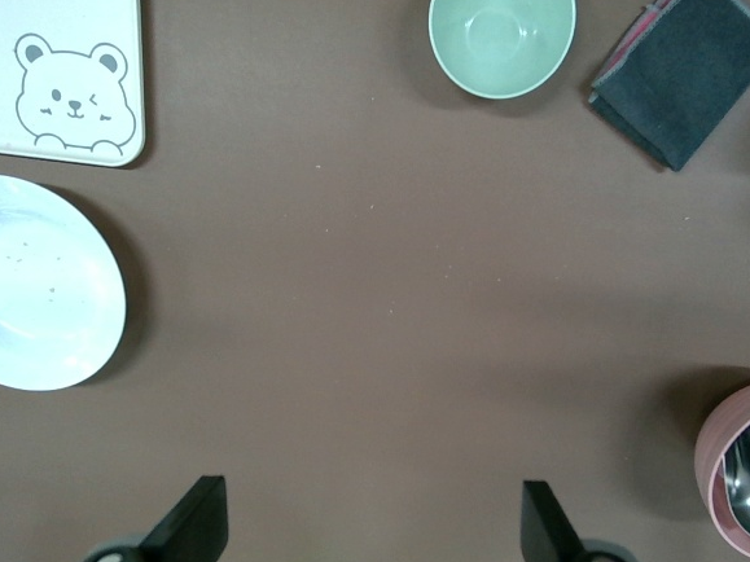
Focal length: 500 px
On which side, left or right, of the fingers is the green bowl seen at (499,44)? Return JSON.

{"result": "right"}

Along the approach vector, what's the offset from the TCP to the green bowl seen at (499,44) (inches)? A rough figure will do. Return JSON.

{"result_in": 13}

